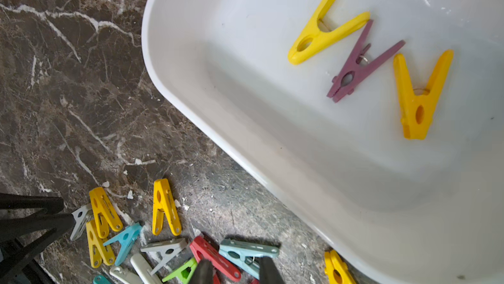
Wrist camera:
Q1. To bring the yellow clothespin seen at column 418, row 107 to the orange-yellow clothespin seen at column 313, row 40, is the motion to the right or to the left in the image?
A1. left

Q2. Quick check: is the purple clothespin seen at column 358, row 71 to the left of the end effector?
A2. No.

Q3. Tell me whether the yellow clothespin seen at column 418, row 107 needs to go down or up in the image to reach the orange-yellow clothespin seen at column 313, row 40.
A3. up

